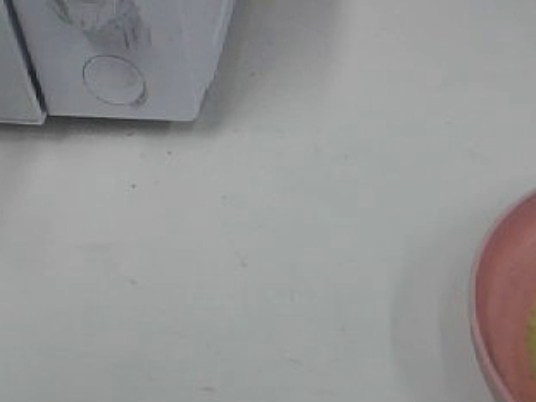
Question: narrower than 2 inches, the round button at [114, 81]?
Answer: Yep

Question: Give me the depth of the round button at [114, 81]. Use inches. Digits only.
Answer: 19.9

